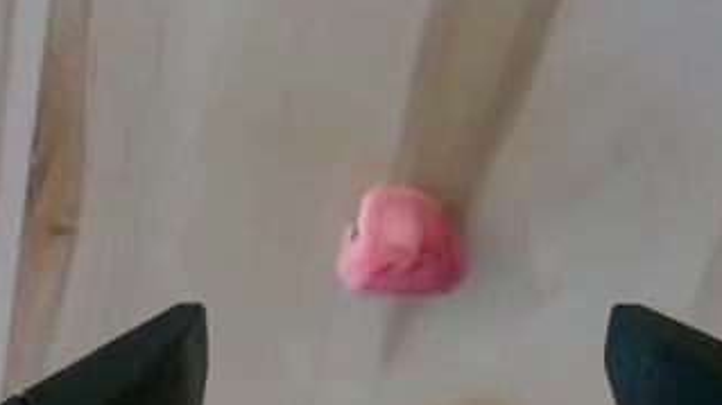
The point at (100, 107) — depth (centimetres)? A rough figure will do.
~20 centimetres
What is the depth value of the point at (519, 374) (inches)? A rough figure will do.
~8 inches
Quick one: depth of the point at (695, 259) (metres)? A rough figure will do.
~0.19 metres
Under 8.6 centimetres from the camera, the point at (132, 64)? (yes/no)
no
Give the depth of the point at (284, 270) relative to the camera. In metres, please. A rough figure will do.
~0.21 metres
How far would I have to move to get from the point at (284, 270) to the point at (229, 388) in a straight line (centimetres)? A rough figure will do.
~4 centimetres
